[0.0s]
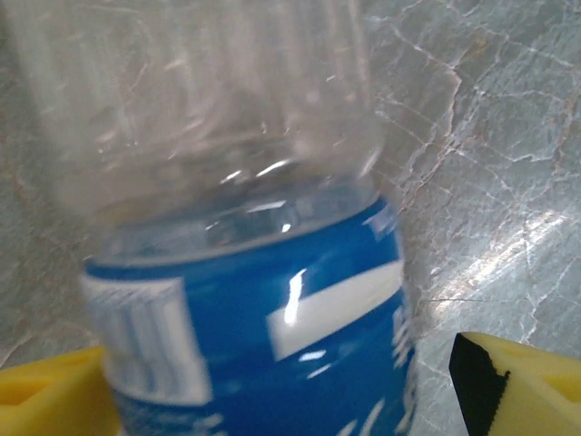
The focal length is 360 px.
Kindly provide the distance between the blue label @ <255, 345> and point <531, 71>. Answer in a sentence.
The Euclidean distance from the blue label @ <255, 345> to point <531, 71> measures 11.1 centimeters.
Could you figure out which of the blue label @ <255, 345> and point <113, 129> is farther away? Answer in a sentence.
Of the blue label @ <255, 345> and point <113, 129>, the more distant from the viewpoint is point <113, 129>.
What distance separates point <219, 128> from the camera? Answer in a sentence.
The distance from the camera to point <219, 128> is 10.6 centimeters.
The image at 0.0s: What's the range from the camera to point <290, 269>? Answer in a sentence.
From where the picture was taken, point <290, 269> is about 7.3 centimeters away.
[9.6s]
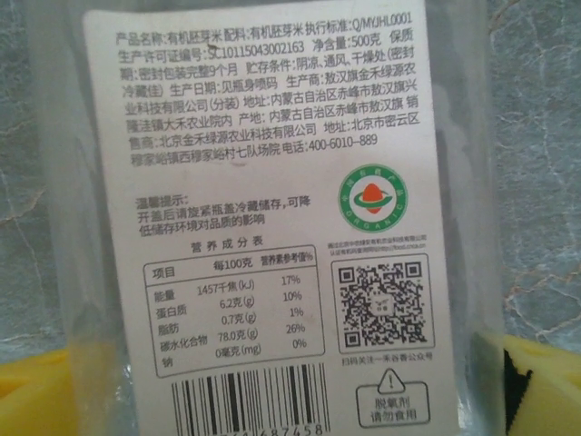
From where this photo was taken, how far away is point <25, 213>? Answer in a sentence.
The image puts point <25, 213> at a depth of 11.2 centimeters.
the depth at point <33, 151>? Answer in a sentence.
Measured from the camera, point <33, 151> is 11.1 centimeters away.
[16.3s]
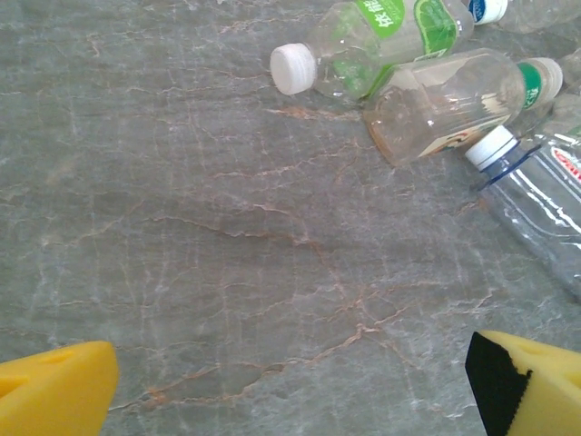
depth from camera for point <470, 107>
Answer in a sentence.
The distance from the camera to point <470, 107> is 23.7 centimeters.
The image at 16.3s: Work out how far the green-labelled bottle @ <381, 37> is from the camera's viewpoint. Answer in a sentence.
The green-labelled bottle @ <381, 37> lies at roughly 24.2 centimeters from the camera.
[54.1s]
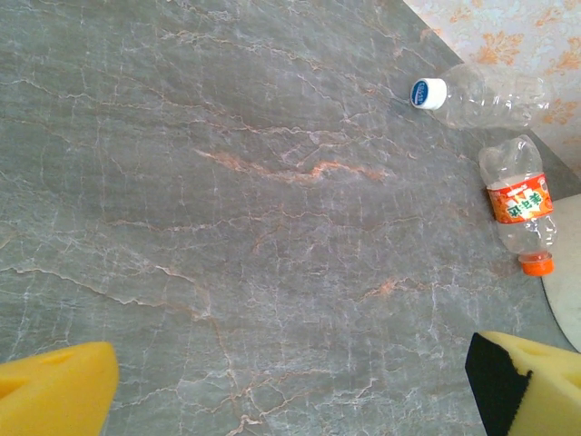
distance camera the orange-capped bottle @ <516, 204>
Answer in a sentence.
The orange-capped bottle @ <516, 204> appears at a camera distance of 38.0 centimeters.
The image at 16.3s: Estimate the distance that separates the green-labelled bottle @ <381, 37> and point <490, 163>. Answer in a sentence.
A straight line from the green-labelled bottle @ <381, 37> to point <490, 163> would be 11.9 centimeters long.
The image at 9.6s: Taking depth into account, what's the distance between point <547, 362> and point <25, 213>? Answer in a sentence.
The straight-line distance between point <547, 362> and point <25, 213> is 14.4 centimeters.
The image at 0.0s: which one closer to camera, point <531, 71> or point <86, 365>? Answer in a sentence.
Comparing how far point <531, 71> and point <86, 365> are from the camera, the nearer is point <86, 365>.
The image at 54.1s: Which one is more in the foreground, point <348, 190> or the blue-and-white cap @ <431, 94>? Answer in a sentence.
Depth-wise, of point <348, 190> and the blue-and-white cap @ <431, 94>, the nearer is point <348, 190>.
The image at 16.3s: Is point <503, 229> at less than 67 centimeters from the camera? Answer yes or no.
yes
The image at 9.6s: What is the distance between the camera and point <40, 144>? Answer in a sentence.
Point <40, 144> is at a depth of 11.1 centimeters.
